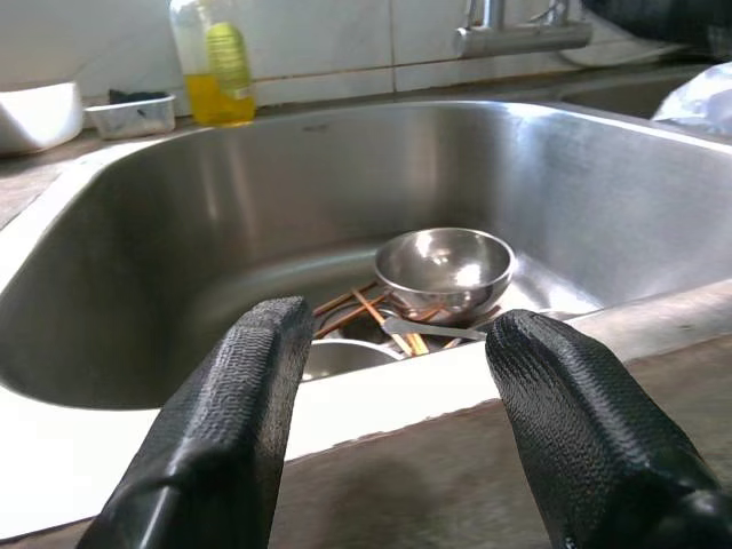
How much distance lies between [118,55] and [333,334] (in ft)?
1.267

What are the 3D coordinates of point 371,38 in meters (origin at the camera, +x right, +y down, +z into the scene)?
(0.002, -0.295, 0.576)

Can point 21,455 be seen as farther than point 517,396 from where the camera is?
Yes

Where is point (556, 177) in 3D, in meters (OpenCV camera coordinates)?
(0.192, -0.101, 0.478)

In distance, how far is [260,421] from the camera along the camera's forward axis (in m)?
0.065

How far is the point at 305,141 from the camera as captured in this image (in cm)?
54.5

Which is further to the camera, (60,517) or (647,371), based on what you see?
(647,371)

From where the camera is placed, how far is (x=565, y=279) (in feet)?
1.601

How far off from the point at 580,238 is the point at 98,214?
0.426 metres

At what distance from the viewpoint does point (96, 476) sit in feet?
0.361

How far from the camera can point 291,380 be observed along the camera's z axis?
3.57 inches

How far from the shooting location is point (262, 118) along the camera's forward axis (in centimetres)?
53.3

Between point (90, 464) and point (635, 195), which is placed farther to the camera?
point (635, 195)

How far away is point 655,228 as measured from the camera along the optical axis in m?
0.381

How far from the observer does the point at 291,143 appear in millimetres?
540

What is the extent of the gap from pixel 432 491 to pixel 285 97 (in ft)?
1.834

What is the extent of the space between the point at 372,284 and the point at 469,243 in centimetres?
12.3

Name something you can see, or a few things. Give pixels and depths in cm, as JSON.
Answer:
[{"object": "small steel bowl", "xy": [445, 264], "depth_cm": 53.5}]
